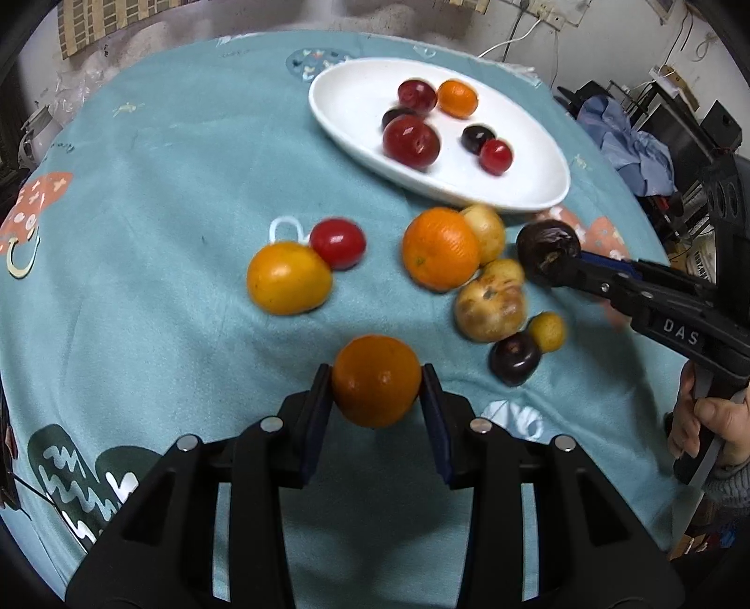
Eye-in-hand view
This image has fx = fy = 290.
Using a camera frame where z increases straight out from the lens, is the z value of the bright red fruit located at x=340, y=241 smaller than that of the orange located at x=376, y=379?
A: yes
B: no
Answer: B: no
Suppose both were swapped for identical balls at the same spots. Which ball would appear tinier, the bright red fruit located at x=340, y=241 or the orange located at x=376, y=379?
A: the orange
B: the bright red fruit
Answer: B: the bright red fruit
Rotating the image by a half turn, which half holds the light blue patterned cloth located at x=134, y=337, left or right?
A: right
B: left
Answer: A: right
Which side, right or left, should the arm veer to avoid clipping the light blue patterned cloth located at x=134, y=337?
A: right
B: left
Answer: A: right
